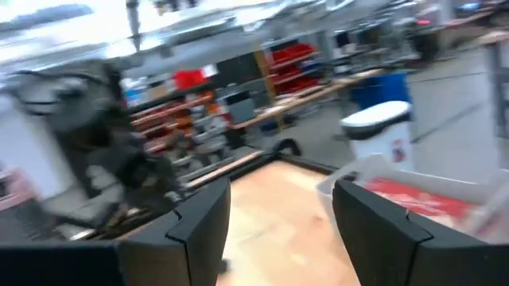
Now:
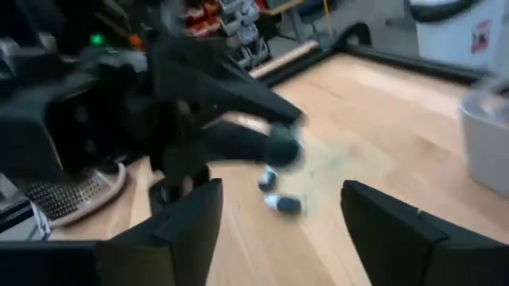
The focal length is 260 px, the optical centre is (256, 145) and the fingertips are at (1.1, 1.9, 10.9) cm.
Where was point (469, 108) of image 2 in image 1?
[322, 188]
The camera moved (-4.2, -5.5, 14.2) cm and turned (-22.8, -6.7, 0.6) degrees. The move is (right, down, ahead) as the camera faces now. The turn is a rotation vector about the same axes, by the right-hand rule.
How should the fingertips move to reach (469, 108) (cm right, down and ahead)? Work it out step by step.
In image 1: (322, 188)
Lens distortion: small
Without the rotation = (322, 188) rotated by (22.8, 6.7, -0.6) degrees = (357, 82)
Shift in x = 357 − 469 = -112 px
Pixels from centre = 357 − 256 = 101 px
Depth = (focal length × move right − pixels from centre × move ahead) ÷ shift = (260 × (-4.2) − 101 × 14.2) ÷ (-112) = (-1092 − 1434.2) ÷ (-112) = -2526.2 ÷ (-112) = 22.6 cm
Right of the camera ≈ 18.8 cm
Down from the camera ≈ -3.3 cm
Offset = (right, down, depth) − fingertips = (18.8, -3.3, 22.6) − (1.1, 1.9, 10.9) = (17.7, -5.2, 11.7) cm
Would closing now pinch that exact spot? no
